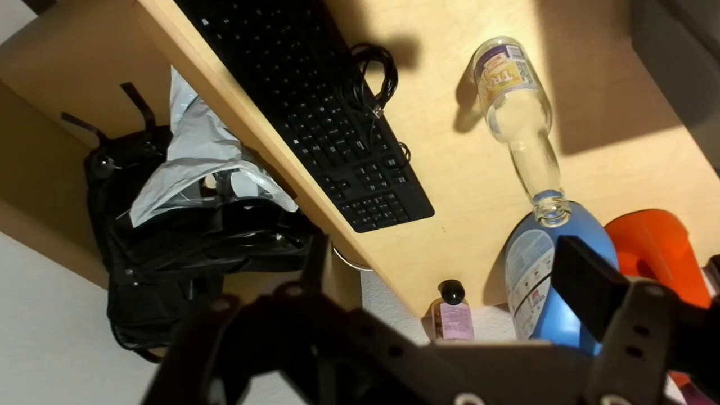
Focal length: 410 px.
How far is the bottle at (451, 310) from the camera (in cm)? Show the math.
Real span ~ 7.8 cm
Opposite edges: (431, 314), (469, 308)
Apparent span = sqrt((469 - 431)**2 + (314 - 308)**2) = 38 px
Depth = focal length * real span / apparent span = 410 * 7.8 / 38 = 84.2 cm
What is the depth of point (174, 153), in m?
0.699
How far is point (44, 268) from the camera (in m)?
0.984
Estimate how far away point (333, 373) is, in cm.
9.7
